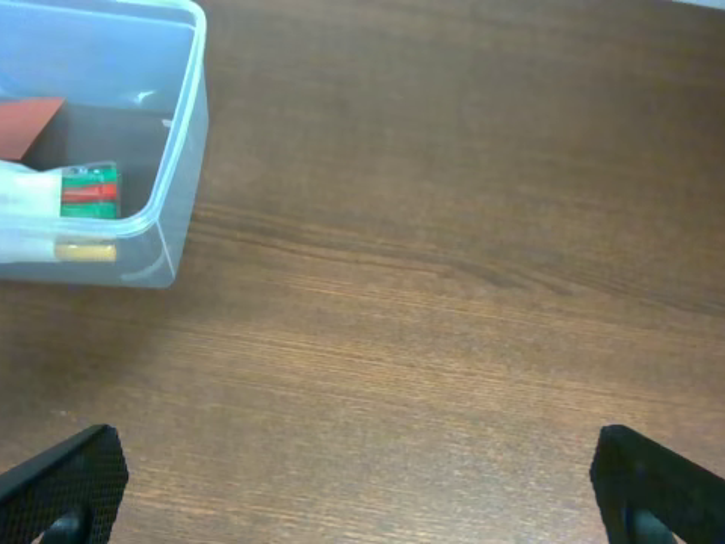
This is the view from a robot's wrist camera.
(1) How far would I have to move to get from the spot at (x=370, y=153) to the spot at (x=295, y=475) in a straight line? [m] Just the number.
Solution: 0.262
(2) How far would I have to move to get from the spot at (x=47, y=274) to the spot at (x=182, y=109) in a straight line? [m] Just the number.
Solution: 0.149
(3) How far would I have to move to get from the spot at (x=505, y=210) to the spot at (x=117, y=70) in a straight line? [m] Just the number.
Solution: 0.328
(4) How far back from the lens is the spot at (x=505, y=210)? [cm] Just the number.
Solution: 41.2
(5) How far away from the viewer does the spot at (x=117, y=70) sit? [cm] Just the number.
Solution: 37.1
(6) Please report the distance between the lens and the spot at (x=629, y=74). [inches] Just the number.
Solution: 20.5
